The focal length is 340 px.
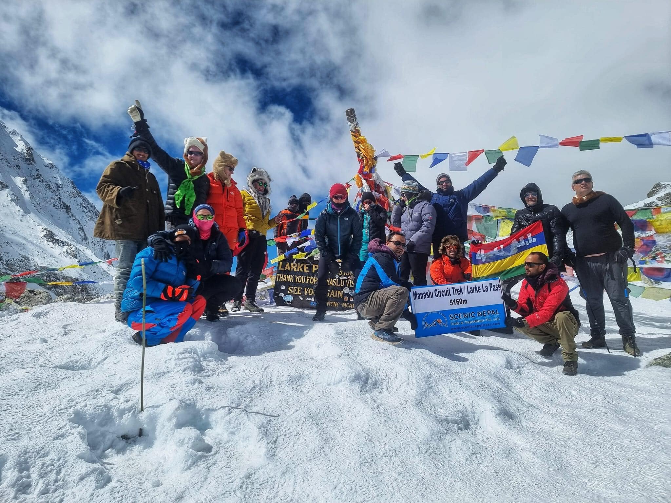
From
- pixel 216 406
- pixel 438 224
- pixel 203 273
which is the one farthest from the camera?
pixel 438 224

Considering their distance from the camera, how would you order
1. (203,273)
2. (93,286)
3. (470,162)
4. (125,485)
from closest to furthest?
(125,485) → (203,273) → (470,162) → (93,286)

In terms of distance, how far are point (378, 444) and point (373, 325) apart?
1.96 meters

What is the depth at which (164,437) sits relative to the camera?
6.46ft

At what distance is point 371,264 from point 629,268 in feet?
23.4

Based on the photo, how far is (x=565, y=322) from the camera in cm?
354

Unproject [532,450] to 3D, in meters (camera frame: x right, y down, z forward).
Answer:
(1.25, 1.26, 2.16)

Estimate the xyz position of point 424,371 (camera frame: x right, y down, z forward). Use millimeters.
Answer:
(772, 1042, 2959)

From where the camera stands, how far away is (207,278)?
3.84m

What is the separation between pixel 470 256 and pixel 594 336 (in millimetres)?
1901

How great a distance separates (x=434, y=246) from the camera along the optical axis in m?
5.29

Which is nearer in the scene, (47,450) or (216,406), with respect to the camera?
(47,450)

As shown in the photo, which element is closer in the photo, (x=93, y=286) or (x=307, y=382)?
(x=307, y=382)

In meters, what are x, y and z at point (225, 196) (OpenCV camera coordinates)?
(-1.44, -0.72, 4.46)

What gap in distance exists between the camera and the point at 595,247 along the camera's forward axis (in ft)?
13.9

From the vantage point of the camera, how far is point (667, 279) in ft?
24.1

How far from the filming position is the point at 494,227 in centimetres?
1140

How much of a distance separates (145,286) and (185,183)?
175 centimetres

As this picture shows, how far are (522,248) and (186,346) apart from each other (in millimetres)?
4601

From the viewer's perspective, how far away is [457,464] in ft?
6.50

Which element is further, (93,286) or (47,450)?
(93,286)

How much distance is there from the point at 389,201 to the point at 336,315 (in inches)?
227

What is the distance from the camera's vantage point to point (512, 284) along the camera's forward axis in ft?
17.1
